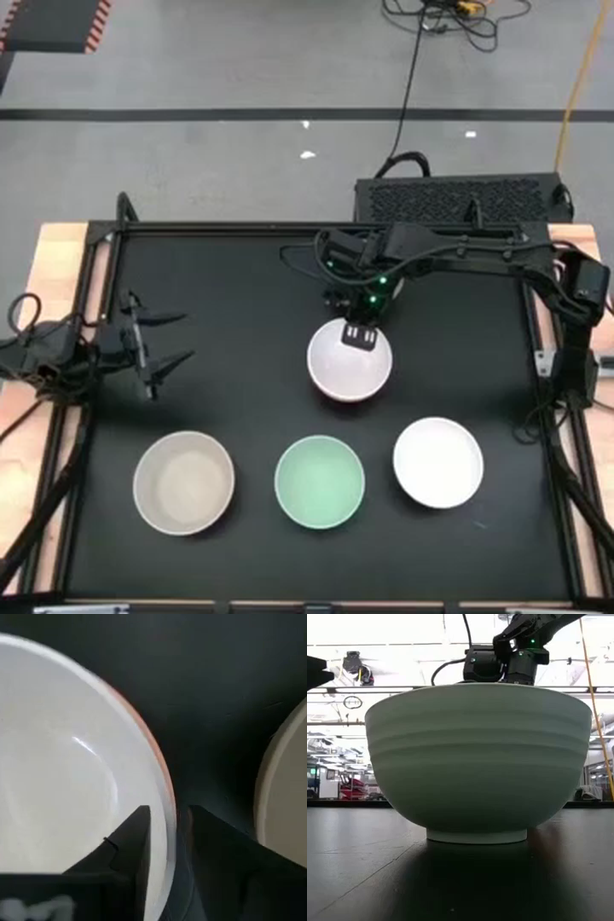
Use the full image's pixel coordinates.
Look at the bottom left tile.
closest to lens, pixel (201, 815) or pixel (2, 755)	pixel (201, 815)
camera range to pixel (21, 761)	169mm
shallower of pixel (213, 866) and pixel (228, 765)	pixel (213, 866)
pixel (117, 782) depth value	165mm
